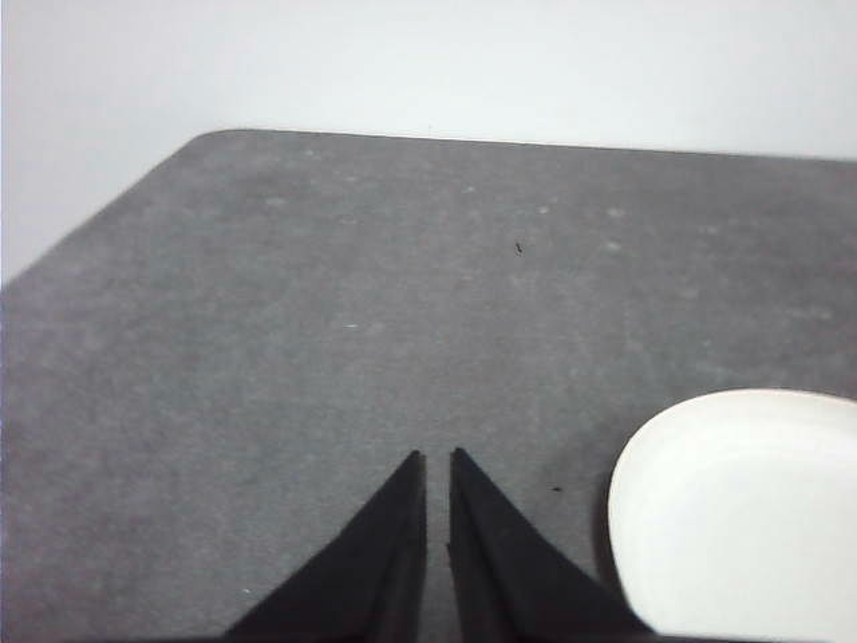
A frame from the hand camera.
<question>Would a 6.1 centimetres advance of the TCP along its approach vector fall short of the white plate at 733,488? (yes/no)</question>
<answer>yes</answer>
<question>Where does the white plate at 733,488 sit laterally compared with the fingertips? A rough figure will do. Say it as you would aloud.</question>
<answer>right: thirteen centimetres</answer>
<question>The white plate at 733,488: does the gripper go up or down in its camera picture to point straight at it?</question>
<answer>down</answer>
